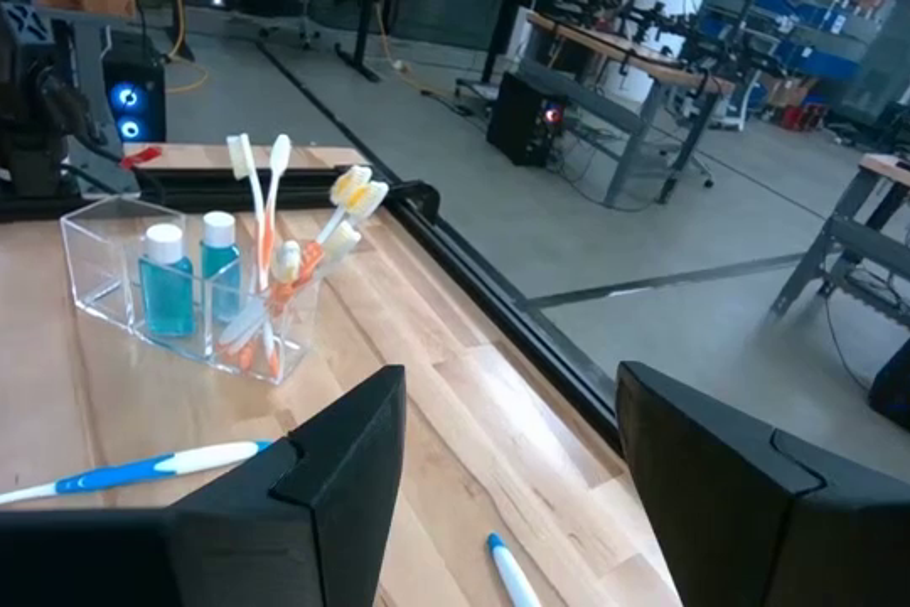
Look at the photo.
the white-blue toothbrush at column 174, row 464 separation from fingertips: 31.1 cm
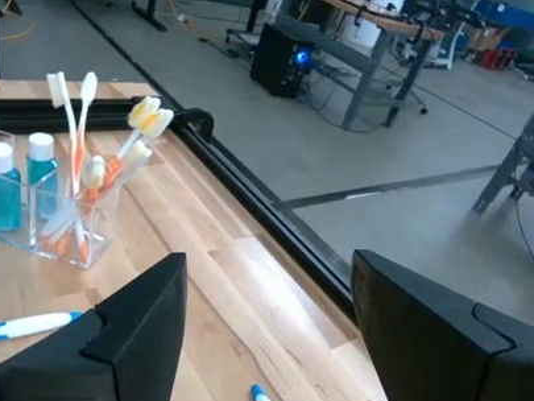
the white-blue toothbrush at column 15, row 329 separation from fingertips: 30.9 cm
